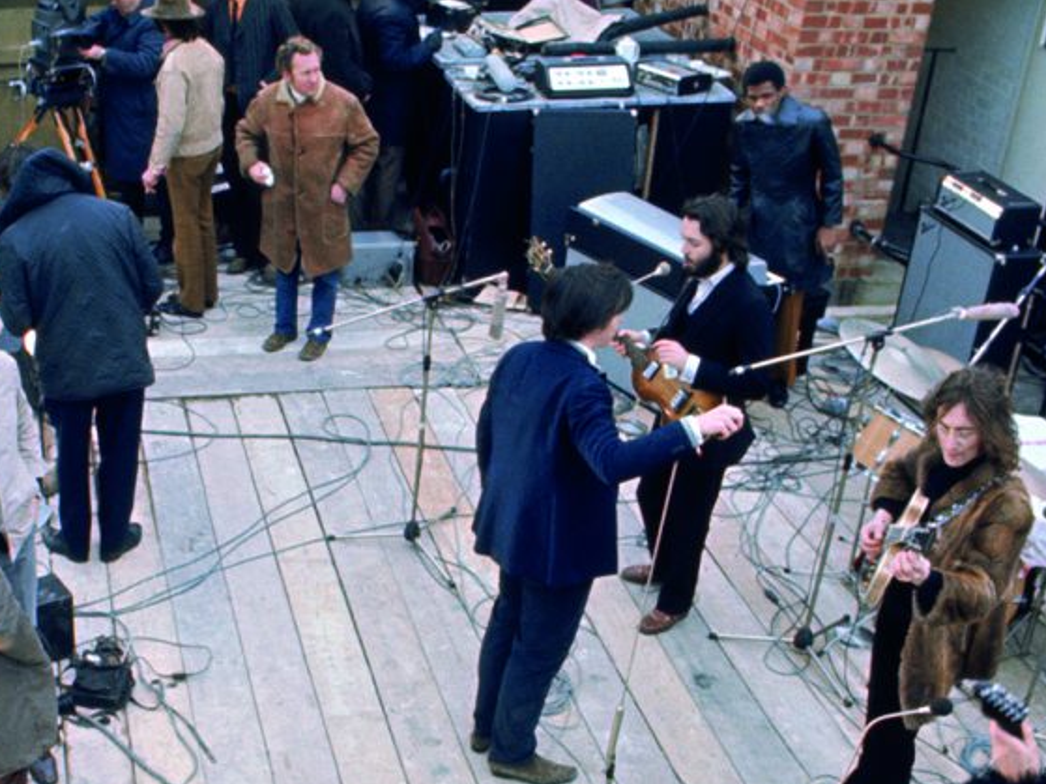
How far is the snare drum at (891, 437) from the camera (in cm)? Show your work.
Edge pixels: (902, 421), (864, 469)
Real size: about 23.4 cm
Apparent size = sqrt((902 - 864)^2 + (469 - 421)^2) = 61 px
Focal length: about 1520 px
Depth = focal length * real size / apparent size = 1520 * 23.4 / 61 = 583.1 cm
